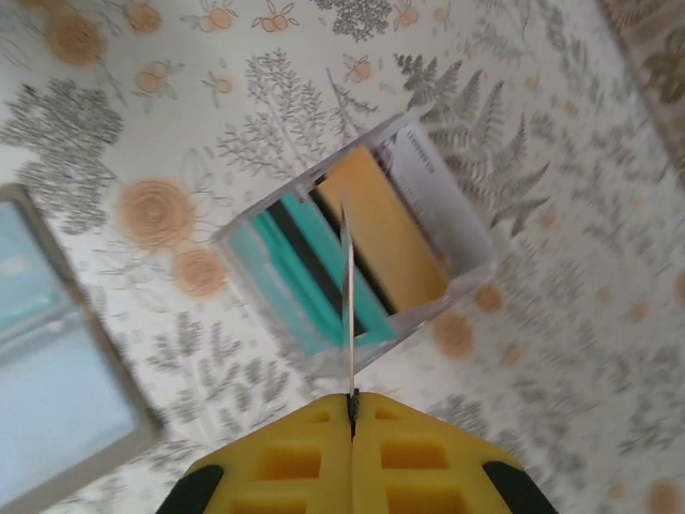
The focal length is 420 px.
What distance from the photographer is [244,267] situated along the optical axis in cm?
24.8

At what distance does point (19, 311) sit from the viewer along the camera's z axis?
0.209 m

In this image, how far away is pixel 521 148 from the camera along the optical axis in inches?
12.57

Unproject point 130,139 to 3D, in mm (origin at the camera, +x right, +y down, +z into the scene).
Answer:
(-123, -67, 237)

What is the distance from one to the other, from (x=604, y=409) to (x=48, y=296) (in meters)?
0.390

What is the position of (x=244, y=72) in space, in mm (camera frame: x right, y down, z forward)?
(-63, -115, 259)

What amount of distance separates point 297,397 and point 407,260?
0.111 meters

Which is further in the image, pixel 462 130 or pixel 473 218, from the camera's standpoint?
pixel 462 130

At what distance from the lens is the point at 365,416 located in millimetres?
80

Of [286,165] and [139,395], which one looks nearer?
[139,395]

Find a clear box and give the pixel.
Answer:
(353, 252)

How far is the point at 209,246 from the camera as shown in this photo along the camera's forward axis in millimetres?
247

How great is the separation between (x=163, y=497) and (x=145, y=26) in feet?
0.889

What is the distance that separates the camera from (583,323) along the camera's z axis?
0.327 m

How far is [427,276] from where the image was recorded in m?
0.221

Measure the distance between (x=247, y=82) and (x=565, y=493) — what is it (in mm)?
370

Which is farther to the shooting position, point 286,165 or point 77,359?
point 286,165

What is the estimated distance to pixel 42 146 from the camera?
224mm
